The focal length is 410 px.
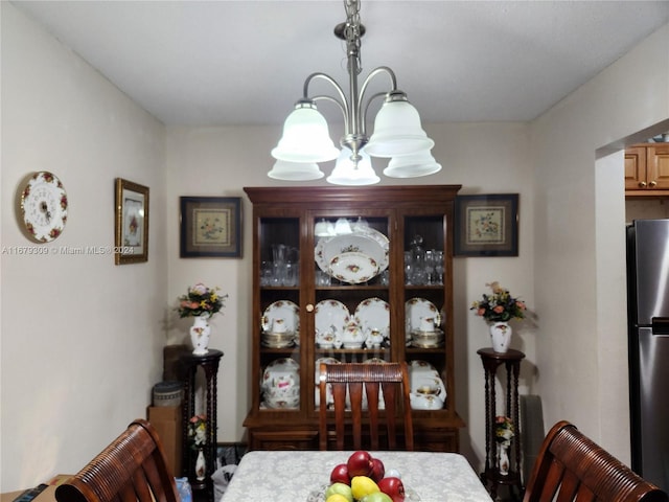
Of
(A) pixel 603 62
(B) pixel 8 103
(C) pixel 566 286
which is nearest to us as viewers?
(B) pixel 8 103

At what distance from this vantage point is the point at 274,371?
245 cm

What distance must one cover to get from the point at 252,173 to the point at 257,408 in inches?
58.1

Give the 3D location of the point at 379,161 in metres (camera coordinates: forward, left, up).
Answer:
(2.72, -0.30, 0.59)

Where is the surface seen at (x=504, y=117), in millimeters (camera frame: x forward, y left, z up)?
(2621, -1076, 845)

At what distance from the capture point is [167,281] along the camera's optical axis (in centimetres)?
275

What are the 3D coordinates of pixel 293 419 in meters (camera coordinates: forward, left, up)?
(2.31, 0.23, -0.94)

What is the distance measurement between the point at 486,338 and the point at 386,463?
1481 mm

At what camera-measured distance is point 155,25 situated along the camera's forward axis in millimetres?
1534

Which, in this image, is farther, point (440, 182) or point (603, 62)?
point (440, 182)

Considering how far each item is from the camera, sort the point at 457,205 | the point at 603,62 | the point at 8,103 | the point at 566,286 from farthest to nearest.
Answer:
the point at 457,205 → the point at 566,286 → the point at 603,62 → the point at 8,103

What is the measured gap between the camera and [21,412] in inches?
56.6

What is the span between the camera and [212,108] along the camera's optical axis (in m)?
2.40

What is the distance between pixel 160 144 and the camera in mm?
2666

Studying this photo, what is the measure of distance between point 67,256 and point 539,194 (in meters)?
2.59

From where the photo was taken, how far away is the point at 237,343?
275 centimetres

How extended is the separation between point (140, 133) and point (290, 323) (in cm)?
140

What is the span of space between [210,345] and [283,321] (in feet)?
2.09

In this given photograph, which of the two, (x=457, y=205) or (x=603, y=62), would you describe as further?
(x=457, y=205)

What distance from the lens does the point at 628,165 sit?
8.21ft

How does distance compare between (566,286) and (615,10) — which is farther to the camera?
(566,286)

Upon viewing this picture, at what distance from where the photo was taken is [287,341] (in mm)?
2445

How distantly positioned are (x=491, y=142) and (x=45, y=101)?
243 cm
